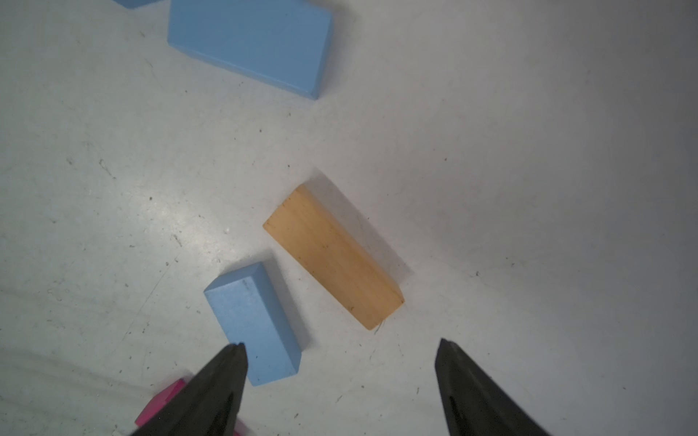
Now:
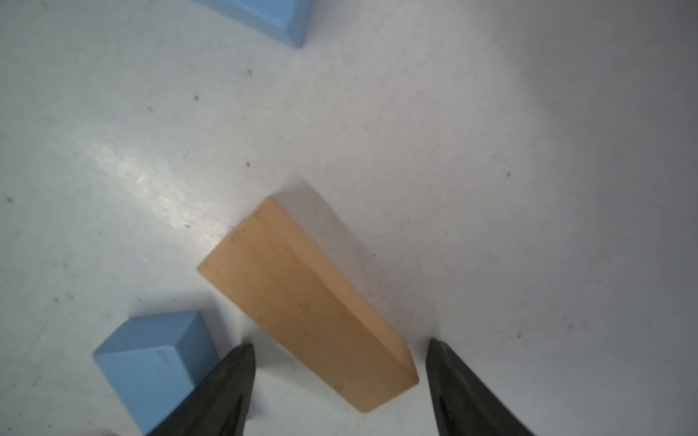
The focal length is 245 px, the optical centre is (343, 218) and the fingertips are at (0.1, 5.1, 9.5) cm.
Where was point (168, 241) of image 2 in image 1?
[240, 218]
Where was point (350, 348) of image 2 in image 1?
[356, 274]
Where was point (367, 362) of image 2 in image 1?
[367, 284]
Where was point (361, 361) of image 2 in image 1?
[364, 283]
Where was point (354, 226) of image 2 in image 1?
[354, 199]
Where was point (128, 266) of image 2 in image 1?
[214, 236]
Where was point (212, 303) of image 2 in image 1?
[271, 256]
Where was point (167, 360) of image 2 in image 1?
[248, 287]
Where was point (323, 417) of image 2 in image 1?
[347, 344]
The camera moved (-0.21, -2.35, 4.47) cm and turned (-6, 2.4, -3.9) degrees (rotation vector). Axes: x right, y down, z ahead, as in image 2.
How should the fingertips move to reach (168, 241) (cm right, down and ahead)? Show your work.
Match in image 1: (240, 218)
Lens distortion: small
Without the rotation = (240, 218) rotated by (6, -2.4, 3.9) degrees = (228, 184)
Disparity in x = 228 − 168 = 60 px
Pixels from centre = 228 − 343 = -115 px
Depth = (focal length × move right − pixels from centre × move ahead) / disparity = (245 × (-0.21) − (-115) × 4.47) / 60 = (-51.45 − (-514.05)) / 60 = 462.6 / 60 = 7.7 cm
Right of the camera = (x − centre x) × depth / focal length = (168 − 343) × 7.7 / 245 = -5.5 cm
Down from the camera = (y − centre y) × depth / focal length = (241 − 218) × 7.7 / 245 = 0.7 cm
Offset = (right, down, depth) − fingertips = (-5.5, 0.7, 7.7) − (0.1, 5.1, 9.5) = (-5.6, -4.4, -1.8) cm
Between the fingers? no
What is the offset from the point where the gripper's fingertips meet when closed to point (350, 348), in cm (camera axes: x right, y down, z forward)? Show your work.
Match in image 1: (356, 274)
Lens distortion: small
Without the rotation = (356, 274) rotated by (6, -2.4, 3.9) degrees = (343, 248)
Disparity in y = 248 − 348 = -100 px
Pixels from centre = 248 − 218 = 30 px
Depth = (focal length × move down − pixels from centre × move ahead) / disparity = (245 × (-2.35) − 30 × 4.47) / (-100) = (-575.75 − 134.1) / (-100) = -709.85 / (-100) = 7.1 cm
Right of the camera ≈ 0.2 cm
Down from the camera ≈ 3.5 cm
Offset = (right, down, depth) − fingertips = (0.2, 3.5, 7.1) − (0.1, 5.1, 9.5) = (0.1, -1.6, -2.4) cm
Between the fingers? no
